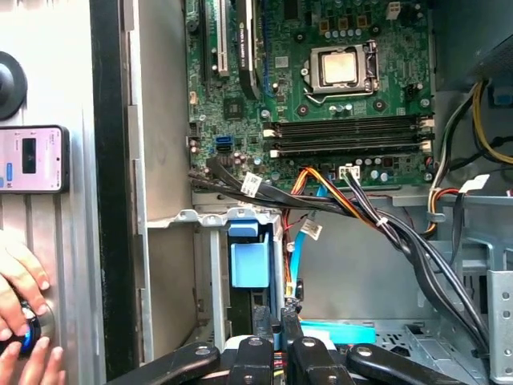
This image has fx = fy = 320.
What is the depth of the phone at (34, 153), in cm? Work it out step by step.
Physical span ~ 7.9 cm
Endpoints: (34, 126), (34, 193)
Span in the image = 193 - 126 = 67 px
Depth = focal length * physical span / span in the image = 320 * 7.9 / 67 = 37.7 cm
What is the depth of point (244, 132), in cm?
33.0
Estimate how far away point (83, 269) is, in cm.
37.5
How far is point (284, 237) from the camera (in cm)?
26.9
